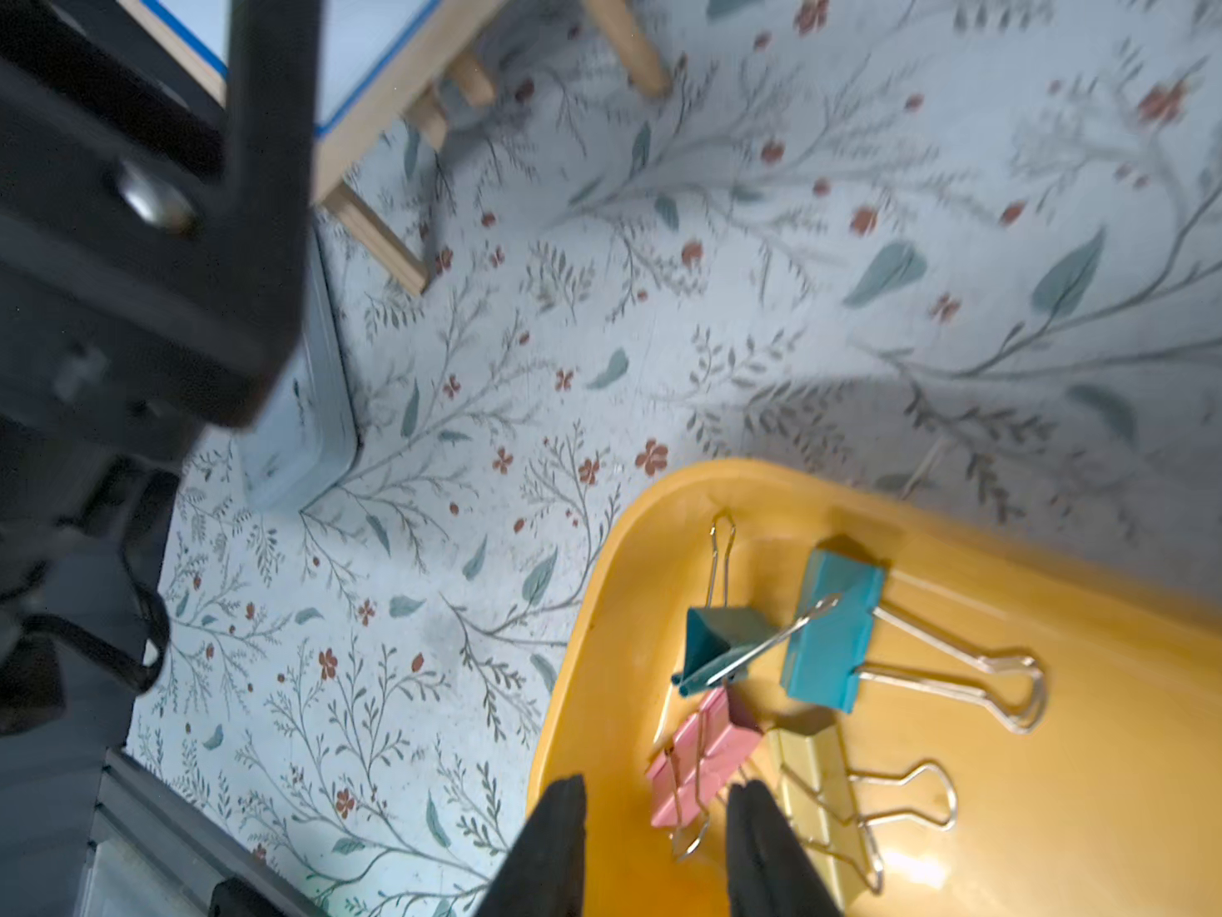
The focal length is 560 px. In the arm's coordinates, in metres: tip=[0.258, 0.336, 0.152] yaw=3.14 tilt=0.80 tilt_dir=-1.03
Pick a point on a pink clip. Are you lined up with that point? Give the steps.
Pink clip: pixel (698, 761)
Where the gripper would land if it went straight down: (823, 705)
Gap right in the picture: about -0.046 m
Gap up in the picture: about -0.022 m
Picture right, in the arm's axes = (cos(yaw), sin(yaw)) = (cos(3.14), sin(3.14)) = (-1.000, 0.002)
Picture up, in the arm's axes = (-sin(yaw), cos(yaw)) = (-0.002, -1.000)
Move = gap right * picture right + gap up * picture up = -0.046 * (-1.000, 0.002) + (-0.022) * (-0.002, -1.000) = (0.046, 0.022) m
New position = tip + move = (0.258, 0.336) + (0.046, 0.022) = (0.304, 0.358) m
Length of the move = sqrt(0.046^2 + 0.022^2) = 0.051 m
Lined up (within 0.02 m)? 0.051 >= 0.02, so no
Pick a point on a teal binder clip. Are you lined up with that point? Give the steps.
Teal binder clip: pixel (827, 668)
Where the gripper would land if it went straight down: (823, 705)
Gap right in the picture: about 0.002 m
Gap up in the picture: about 0.012 m
Picture right, in the arm's axes = (cos(yaw), sin(yaw)) = (cos(3.14), sin(3.14)) = (-1.000, 0.002)
Picture up, in the arm's axes = (-sin(yaw), cos(yaw)) = (-0.002, -1.000)
Move = gap right * picture right + gap up * picture up = 0.002 * (-1.000, 0.002) + 0.012 * (-0.002, -1.000) = (-0.002, -0.012) m
New position = tip + move = (0.258, 0.336) + (-0.002, -0.012) = (0.256, 0.324) m
Length of the move = sqrt((-0.002)^2 + (-0.012)^2) = 0.012 m
Lined up (within 0.02 m)? 0.012 < 0.02, so yes
